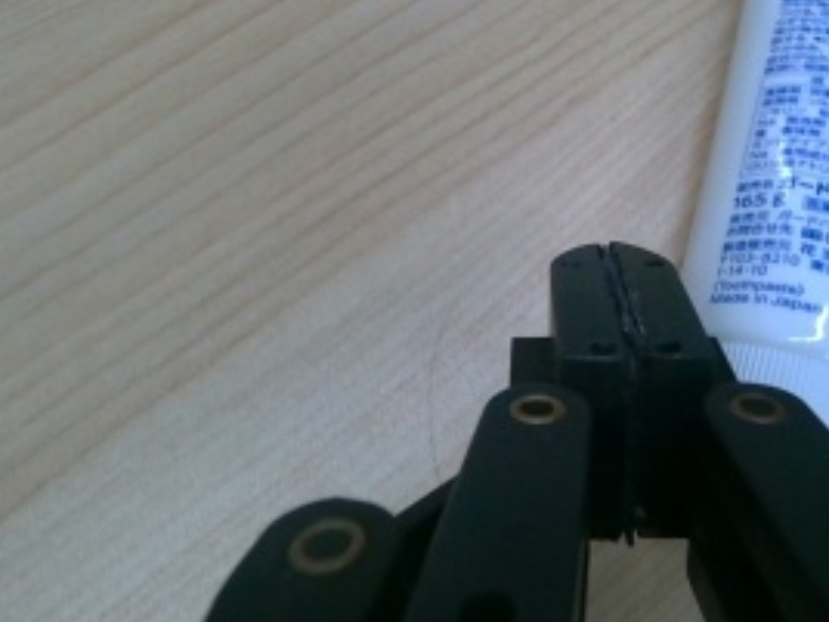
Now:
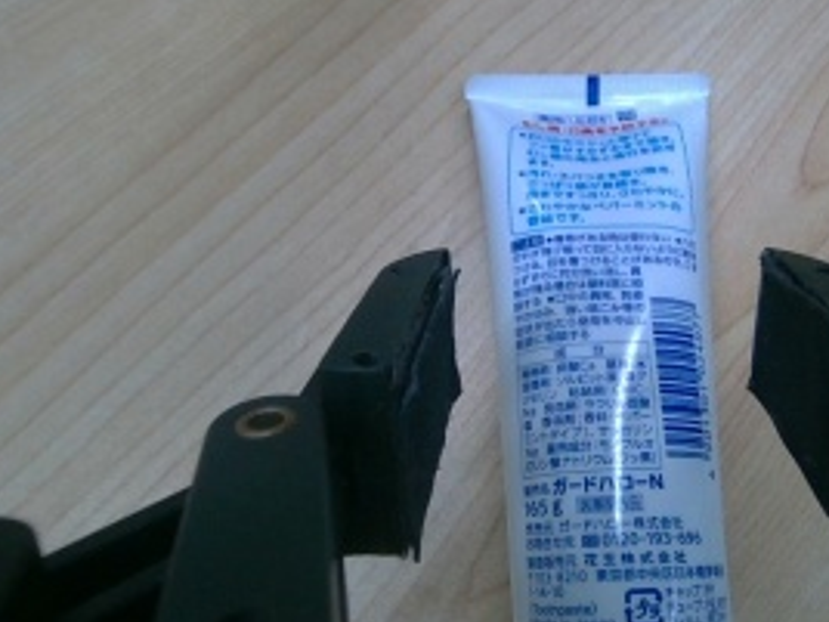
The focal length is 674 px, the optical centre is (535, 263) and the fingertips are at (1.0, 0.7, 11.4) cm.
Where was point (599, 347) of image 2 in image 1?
out of view
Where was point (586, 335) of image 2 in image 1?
out of view
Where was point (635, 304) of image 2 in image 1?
out of view
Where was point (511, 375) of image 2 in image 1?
[751, 92]
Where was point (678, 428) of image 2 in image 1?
out of view
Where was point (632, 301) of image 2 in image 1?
out of view
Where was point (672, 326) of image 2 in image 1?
out of view
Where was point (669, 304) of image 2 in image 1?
out of view
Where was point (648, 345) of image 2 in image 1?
out of view
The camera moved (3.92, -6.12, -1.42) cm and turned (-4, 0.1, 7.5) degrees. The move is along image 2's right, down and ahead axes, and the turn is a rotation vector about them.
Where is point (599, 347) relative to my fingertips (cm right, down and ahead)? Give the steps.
Same point in image 1: out of view, so can't triangulate
Depth by eye ≈ 13.0 cm
Right of the camera = (x - centre x) × depth / focal length = (599 - 535) × 13.0 / 674 = 1.2 cm
Down from the camera = (y - centre y) × depth / focal length = (347 - 263) × 13.0 / 674 = 1.6 cm
From the fingertips = (right, down, depth) - fingertips = (1.2, 1.6, 13.0) - (1.0, 0.7, 11.4) = (0.2, 0.9, 1.6) cm
If I closed now, would that point be between the fingertips? maybe
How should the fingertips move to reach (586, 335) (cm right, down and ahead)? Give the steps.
Same point in image 1: out of view, so can't triangulate
Depth by eye ≈ 13.2 cm
Right of the camera = (x - centre x) × depth / focal length = (586 - 535) × 13.2 / 674 = 1.0 cm
Down from the camera = (y - centre y) × depth / focal length = (335 - 263) × 13.2 / 674 = 1.4 cm
From the fingertips = (right, down, depth) - fingertips = (1.0, 1.4, 13.2) - (1.0, 0.7, 11.4) = (0.0, 0.7, 1.8) cm
If I closed now, would that point be between the fingertips? no
